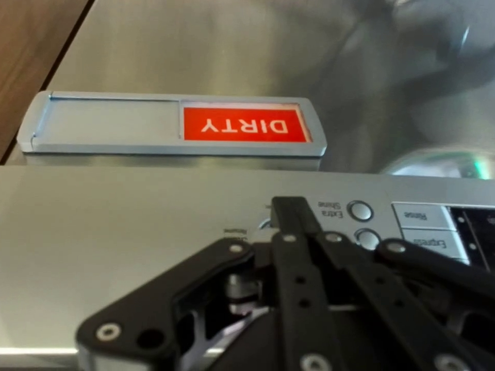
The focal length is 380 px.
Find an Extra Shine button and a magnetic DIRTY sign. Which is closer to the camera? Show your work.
Extra Shine button: at (359, 211), depth ≈ 18.8 cm
Magnetic DIRTY sign: at (92, 123), depth ≈ 22.4 cm
Compare the depths: 18.8 < 22.4
Closer to the camera: Extra Shine button
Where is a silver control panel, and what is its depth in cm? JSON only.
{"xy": [82, 247], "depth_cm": 16.9}
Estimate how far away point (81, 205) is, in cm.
18.3
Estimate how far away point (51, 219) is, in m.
0.18
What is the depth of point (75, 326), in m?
0.15
